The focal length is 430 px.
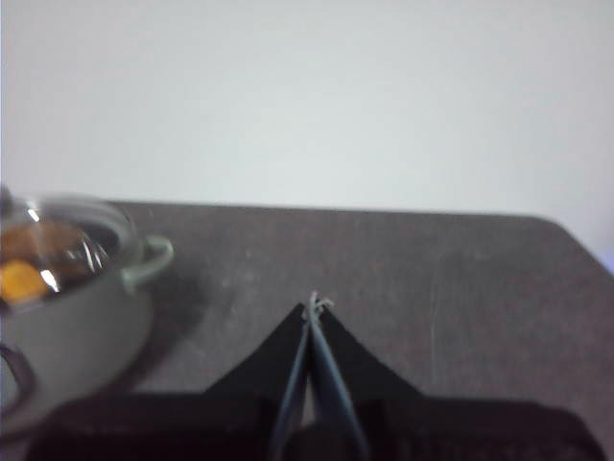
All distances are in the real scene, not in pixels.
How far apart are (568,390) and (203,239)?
525 mm

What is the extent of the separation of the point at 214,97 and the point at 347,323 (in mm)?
452

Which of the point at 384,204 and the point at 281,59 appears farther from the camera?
the point at 384,204

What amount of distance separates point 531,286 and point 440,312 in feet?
0.503

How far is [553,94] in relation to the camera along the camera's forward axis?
701 millimetres

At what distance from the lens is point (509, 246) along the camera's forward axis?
0.700m

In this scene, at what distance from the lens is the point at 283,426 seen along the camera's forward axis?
0.277 ft

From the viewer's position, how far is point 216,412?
5.5 cm

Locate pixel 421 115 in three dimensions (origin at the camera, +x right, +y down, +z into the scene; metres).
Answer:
(0.180, -0.191, 0.728)

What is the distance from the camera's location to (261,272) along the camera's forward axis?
614mm

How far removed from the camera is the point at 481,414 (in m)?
0.057

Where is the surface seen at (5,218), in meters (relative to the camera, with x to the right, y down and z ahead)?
(-0.277, -0.009, 0.388)

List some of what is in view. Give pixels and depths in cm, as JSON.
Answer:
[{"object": "corn", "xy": [21, 279], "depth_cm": 43.0}]

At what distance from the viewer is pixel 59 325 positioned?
0.339 metres

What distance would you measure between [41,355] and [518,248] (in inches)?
25.53

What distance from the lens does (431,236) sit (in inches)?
28.54

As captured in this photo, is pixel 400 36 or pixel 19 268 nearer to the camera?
pixel 19 268

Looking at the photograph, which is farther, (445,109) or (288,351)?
(445,109)
